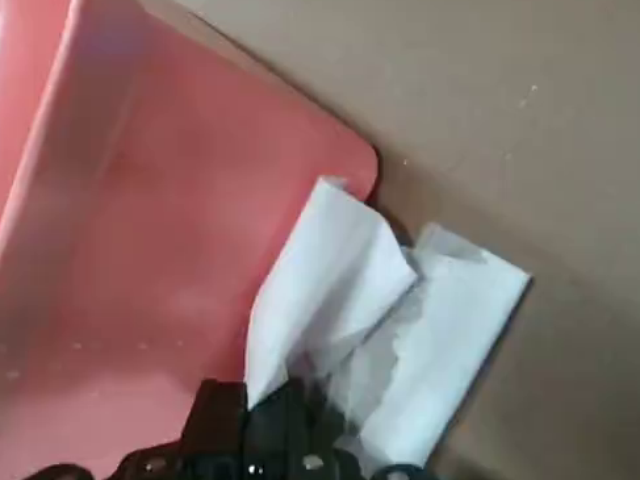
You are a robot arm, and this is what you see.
Prompt: What distance is the white tissue located at <385, 309> from the camera at?
Response: 15.0 cm

Prompt: The pink tray located at <95, 245> — depth?
Response: 11.7 cm

Prompt: Quick one: depth of the desk located at <543, 97>?
Response: 13.4 cm

Prompt: From the camera's viewpoint, is the spot at <214, 151> closer in than the spot at <40, 147>? Yes or no?
Response: no

Prompt: Estimate the distance from the camera to the spot at <206, 297>.
Response: 15.0 cm

Prompt: Checking: how far is the spot at <306, 75> from my camera right now?
Response: 20.7 cm

